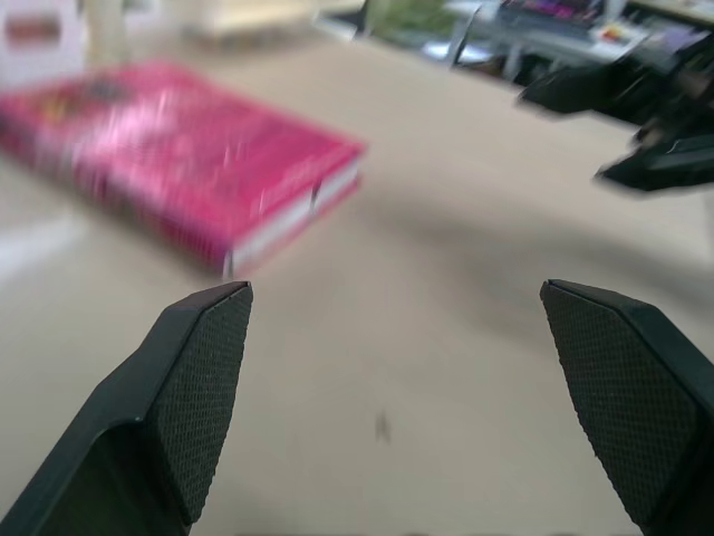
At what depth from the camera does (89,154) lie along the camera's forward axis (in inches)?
10.54

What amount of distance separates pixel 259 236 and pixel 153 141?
116 millimetres

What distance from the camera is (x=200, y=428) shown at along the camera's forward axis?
0.071 metres

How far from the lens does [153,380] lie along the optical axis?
61mm

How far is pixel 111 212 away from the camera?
26.6 cm

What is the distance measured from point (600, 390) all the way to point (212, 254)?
0.203 metres

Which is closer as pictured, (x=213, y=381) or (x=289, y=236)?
(x=213, y=381)

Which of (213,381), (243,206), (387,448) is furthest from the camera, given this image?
(243,206)

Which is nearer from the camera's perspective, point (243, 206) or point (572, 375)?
point (572, 375)

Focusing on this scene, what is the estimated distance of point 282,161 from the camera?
0.304 metres

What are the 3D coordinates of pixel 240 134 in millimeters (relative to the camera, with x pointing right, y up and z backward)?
(-87, 101, -327)

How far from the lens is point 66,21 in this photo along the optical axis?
0.336 metres

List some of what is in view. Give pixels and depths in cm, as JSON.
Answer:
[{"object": "pink book", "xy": [169, 156], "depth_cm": 28.2}]

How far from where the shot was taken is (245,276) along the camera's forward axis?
24.5 cm

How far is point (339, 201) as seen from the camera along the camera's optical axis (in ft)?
1.059

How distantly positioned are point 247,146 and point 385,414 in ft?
0.699

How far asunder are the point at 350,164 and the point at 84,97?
20.0 cm

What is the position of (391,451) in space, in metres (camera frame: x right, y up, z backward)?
(0.014, -0.075, -0.181)
